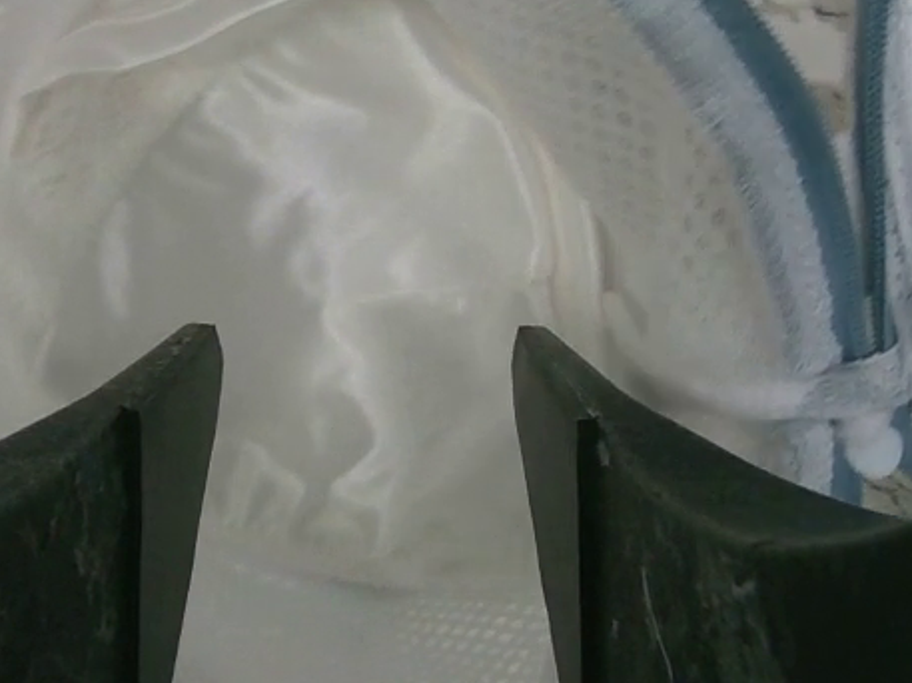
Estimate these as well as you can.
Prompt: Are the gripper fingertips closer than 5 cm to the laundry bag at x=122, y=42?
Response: No.

